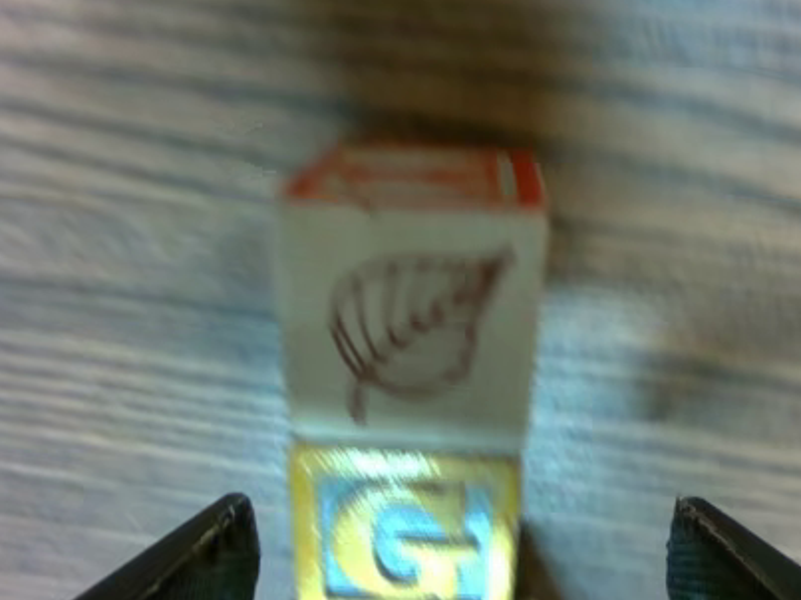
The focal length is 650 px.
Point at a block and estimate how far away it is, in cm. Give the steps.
Pixel: (406, 513)
Edge pixels: (294, 530), (514, 543)
Size in pixels = sqrt((514 - 294)^2 + (543 - 530)^2) = 220 px
True size ≈ 2.9 cm
Depth = focal length * true size / size in pixels = 650 * 2.9 / 220 = 8.6 cm
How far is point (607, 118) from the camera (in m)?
0.09
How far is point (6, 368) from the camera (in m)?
0.11
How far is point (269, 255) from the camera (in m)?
0.10
